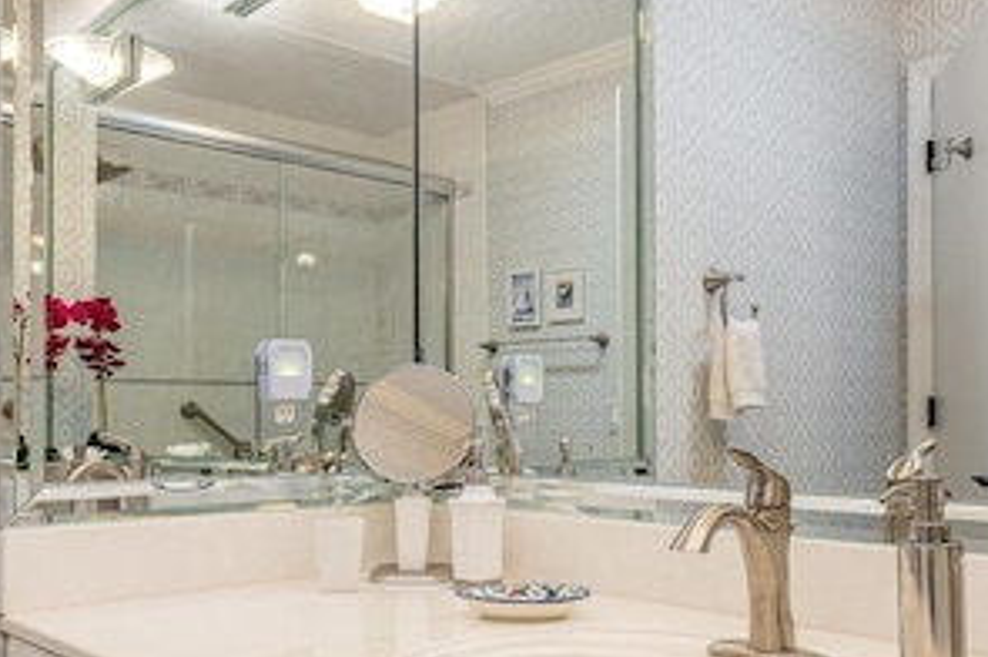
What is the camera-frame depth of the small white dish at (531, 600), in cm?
115.2
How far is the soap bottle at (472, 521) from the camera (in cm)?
133.1
